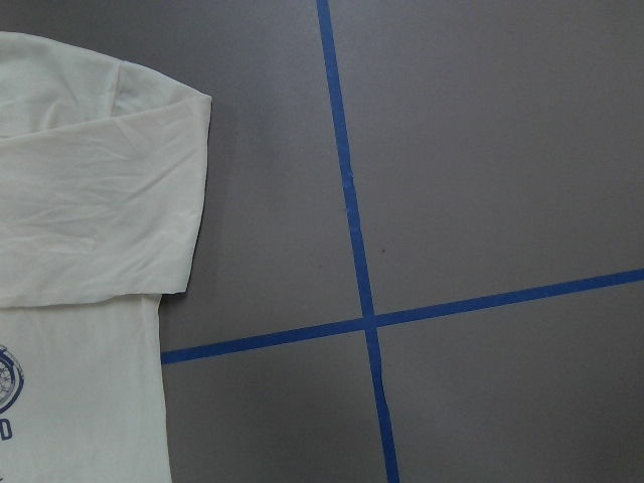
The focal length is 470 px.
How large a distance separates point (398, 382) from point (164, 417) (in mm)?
191

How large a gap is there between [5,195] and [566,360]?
18.82 inches

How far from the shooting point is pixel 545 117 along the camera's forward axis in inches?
15.83

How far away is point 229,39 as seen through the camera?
38.4 cm

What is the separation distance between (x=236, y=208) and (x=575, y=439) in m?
0.346

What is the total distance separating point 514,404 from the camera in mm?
393

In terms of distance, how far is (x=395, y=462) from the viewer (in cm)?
38.4

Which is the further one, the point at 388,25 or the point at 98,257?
the point at 388,25

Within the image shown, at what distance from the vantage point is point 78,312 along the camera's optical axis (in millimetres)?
367

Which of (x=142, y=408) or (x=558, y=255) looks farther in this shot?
(x=558, y=255)

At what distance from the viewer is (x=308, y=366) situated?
381 millimetres

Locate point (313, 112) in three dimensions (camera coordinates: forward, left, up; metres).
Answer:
(0.387, 0.008, 0.107)

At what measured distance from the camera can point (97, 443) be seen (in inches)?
14.34

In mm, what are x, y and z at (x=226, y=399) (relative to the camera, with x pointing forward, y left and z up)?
(375, 78, -129)

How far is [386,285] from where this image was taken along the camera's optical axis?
388mm

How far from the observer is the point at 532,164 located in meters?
0.400

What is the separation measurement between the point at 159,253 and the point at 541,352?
327 millimetres

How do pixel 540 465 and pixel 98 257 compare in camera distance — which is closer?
pixel 98 257

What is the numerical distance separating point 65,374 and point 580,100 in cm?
48.5

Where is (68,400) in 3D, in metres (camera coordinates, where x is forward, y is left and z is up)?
(0.364, 0.199, -0.126)

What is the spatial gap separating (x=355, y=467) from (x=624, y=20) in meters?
0.452
